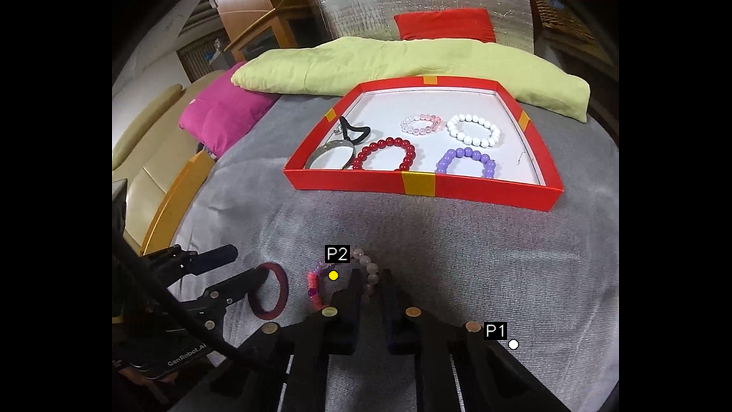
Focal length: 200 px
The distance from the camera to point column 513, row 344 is 79 millimetres.
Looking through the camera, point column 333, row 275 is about 141 millimetres away.
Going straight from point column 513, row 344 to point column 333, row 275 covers 138 millimetres.
